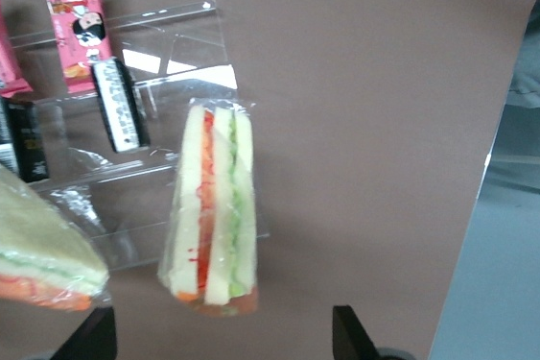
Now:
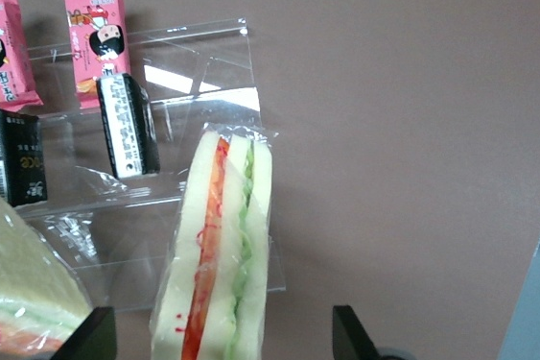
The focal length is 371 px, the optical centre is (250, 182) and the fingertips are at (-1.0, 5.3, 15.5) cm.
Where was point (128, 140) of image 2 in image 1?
[123, 118]
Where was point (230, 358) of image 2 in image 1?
[233, 278]
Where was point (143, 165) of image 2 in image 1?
[139, 139]
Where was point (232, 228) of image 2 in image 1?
[224, 182]
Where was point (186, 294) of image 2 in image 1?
[193, 234]
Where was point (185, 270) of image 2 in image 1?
[190, 216]
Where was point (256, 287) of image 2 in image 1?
[248, 226]
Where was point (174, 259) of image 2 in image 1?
[180, 210]
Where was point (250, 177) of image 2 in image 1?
[235, 141]
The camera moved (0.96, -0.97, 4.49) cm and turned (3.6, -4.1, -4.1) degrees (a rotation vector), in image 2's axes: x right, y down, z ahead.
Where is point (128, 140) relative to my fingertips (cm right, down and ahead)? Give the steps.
Match in image 1: (123, 118)
Lens distortion: small
Without the rotation = (123, 118) rotated by (-3.6, 4.1, 4.1) degrees = (157, 135)
Disparity in x = 157 − 128 = 29 px
Pixels from centre = 157 − 250 = -93 px
Depth = (focal length × move right − pixels from centre × move ahead) ÷ disparity = (371 × 0.96 − (-93) × 4.49) ÷ 29 = (356.16 − (-417.57)) ÷ 29 = 773.73 ÷ 29 = 26.7 cm
Right of the camera = (x − centre x) × depth ÷ focal length = (128 − 250) × 26.7 ÷ 371 = -8.8 cm
Down from the camera = (y − centre y) × depth ÷ focal length = (140 − 182) × 26.7 ÷ 371 = -3.0 cm
Offset = (right, down, depth) − fingertips = (-8.8, -3.0, 26.7) − (-1.0, 5.3, 15.5) = (-7.8, -8.3, 11.2) cm
Between the fingers? no
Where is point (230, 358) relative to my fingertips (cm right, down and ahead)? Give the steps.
Match in image 1: (233, 278)
Lens distortion: small
Without the rotation = (233, 278) rotated by (-3.6, 4.1, 4.1) degrees = (252, 303)
Disparity in y = 303 − 358 = -55 px
Pixels from centre = 303 − 182 = 121 px
Depth = (focal length × move down − pixels from centre × move ahead) ÷ disparity = (371 × (-0.97) − 121 × 4.49) ÷ (-55) = (-359.87 − 543.29) ÷ (-55) = -903.16 ÷ (-55) = 16.4 cm
Right of the camera = (x − centre x) × depth ÷ focal length = (230 − 250) × 16.4 ÷ 371 = -0.9 cm
Down from the camera = (y − centre y) × depth ÷ focal length = (358 − 182) × 16.4 ÷ 371 = 7.8 cm
Offset = (right, down, depth) − fingertips = (-0.9, 7.8, 16.4) − (-1.0, 5.3, 15.5) = (0.1, 2.5, 0.9) cm
Between the fingers? no
